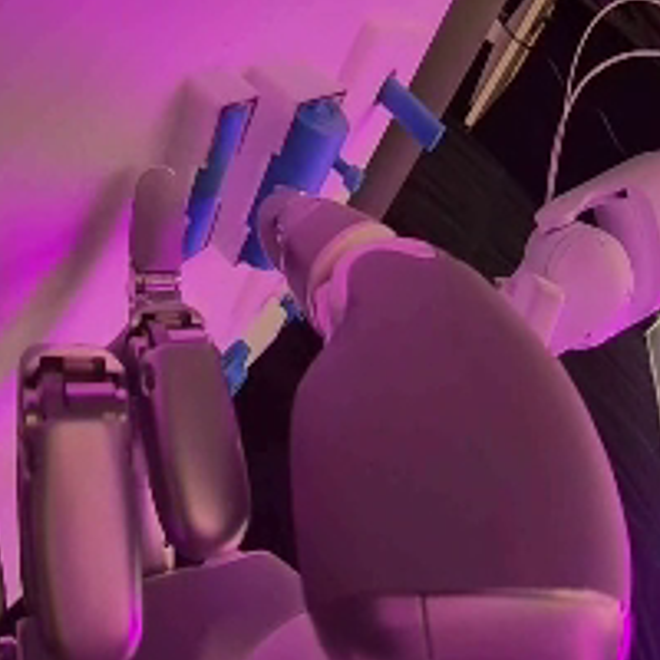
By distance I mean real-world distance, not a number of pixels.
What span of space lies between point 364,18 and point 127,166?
13.5 cm

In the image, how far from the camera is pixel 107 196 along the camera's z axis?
4.44 inches

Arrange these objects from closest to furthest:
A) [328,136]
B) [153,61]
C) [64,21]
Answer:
1. [64,21]
2. [153,61]
3. [328,136]

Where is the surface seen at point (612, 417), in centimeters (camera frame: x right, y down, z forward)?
(138.2, 34.6, 196.4)

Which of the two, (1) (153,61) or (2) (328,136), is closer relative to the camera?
(1) (153,61)

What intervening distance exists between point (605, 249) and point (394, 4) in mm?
256

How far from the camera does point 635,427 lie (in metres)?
2.05

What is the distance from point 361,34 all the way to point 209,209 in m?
0.11

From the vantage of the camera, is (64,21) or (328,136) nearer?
(64,21)

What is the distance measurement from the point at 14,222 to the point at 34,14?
0.04m

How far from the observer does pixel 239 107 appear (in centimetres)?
12.2

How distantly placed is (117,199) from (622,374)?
2.73m

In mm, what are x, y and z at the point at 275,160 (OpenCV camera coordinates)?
(-18, -48, 151)

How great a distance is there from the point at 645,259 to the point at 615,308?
48 mm

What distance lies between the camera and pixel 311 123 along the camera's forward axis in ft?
0.47

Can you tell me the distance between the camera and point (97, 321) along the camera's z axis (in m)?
0.15

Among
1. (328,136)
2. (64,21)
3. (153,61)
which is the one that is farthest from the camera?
(328,136)

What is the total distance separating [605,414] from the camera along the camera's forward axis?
1938 millimetres

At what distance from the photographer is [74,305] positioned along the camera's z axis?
5.06 inches

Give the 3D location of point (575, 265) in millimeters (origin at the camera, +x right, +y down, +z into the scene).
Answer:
(212, -41, 355)

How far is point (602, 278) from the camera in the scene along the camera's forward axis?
348 mm

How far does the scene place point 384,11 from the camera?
0.21 m

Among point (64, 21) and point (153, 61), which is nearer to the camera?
point (64, 21)
